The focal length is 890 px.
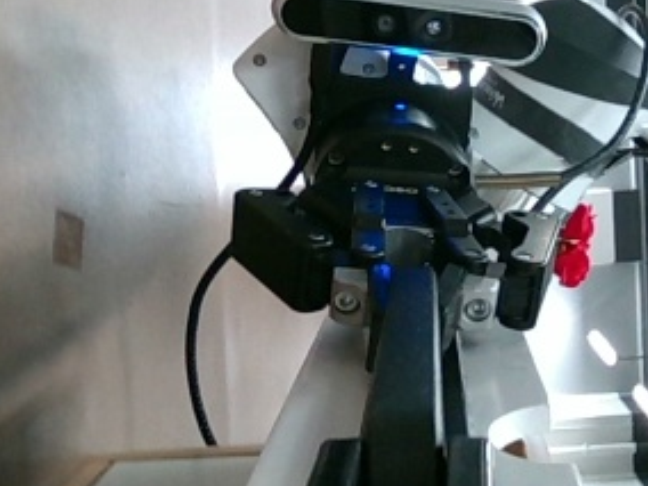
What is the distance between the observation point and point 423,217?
12.01 inches

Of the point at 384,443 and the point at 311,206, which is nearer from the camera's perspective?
the point at 384,443

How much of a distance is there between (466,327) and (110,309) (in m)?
0.224

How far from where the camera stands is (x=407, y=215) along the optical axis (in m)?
0.304

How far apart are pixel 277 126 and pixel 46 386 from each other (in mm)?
144

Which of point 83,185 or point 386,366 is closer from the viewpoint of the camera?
point 386,366

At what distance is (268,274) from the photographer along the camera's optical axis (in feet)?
1.003

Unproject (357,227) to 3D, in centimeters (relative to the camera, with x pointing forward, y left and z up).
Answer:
(29.2, -1.1, 0.6)

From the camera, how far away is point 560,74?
0.472 metres

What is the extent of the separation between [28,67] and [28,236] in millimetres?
68

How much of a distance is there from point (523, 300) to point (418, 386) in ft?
0.524

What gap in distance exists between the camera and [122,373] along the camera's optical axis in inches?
18.91

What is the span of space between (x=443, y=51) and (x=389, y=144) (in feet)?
0.148

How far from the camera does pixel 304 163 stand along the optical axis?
0.372 m

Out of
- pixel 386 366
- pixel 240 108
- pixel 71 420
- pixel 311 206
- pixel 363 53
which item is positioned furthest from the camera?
pixel 240 108

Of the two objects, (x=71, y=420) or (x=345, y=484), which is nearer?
(x=345, y=484)

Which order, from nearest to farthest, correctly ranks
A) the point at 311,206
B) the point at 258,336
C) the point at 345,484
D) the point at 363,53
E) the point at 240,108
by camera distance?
1. the point at 345,484
2. the point at 311,206
3. the point at 363,53
4. the point at 240,108
5. the point at 258,336

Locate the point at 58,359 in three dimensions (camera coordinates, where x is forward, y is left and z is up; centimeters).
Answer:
(40.5, 11.2, -4.8)

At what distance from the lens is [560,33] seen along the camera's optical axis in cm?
46.5

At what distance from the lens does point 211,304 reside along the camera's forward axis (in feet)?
2.148

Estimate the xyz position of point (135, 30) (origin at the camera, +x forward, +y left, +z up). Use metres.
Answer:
(0.505, 0.104, 0.119)

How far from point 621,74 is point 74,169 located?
0.291 metres

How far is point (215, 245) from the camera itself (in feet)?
2.228
